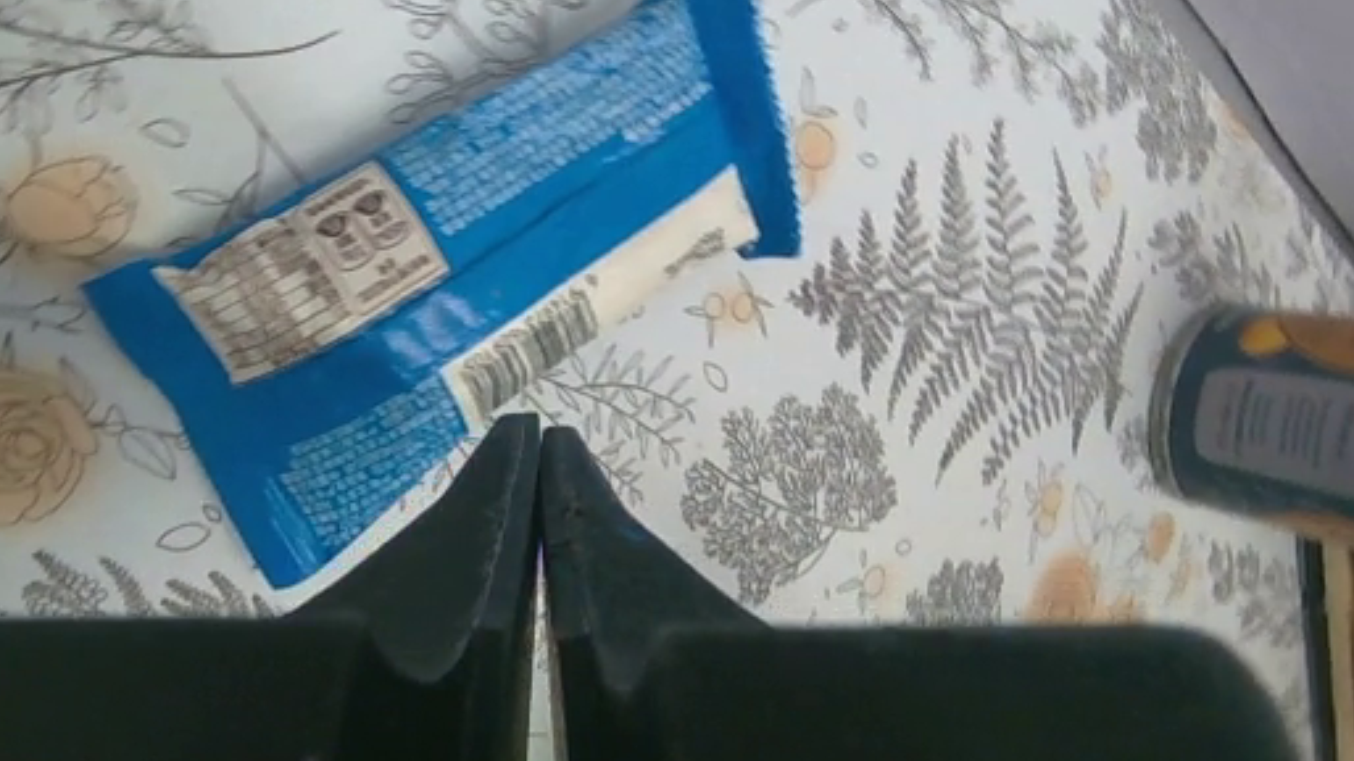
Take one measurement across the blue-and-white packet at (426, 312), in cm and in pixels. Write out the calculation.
Real size ≈ 12.6 cm
Edges: (192, 439), (781, 121)
Apparent size = √((781 − 192)² + (439 − 121)²) = 669 px
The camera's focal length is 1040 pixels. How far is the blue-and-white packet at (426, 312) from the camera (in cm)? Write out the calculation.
Distance = focal length × real size ÷ apparent size = 1040 × 12.6 ÷ 669 = 19.6 cm
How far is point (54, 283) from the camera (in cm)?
16.7
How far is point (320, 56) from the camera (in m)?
0.184
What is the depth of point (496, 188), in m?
0.179
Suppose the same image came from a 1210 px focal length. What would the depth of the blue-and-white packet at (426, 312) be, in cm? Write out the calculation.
Distance = focal length × real size ÷ apparent size = 1210 × 12.6 ÷ 669 = 22.8 cm
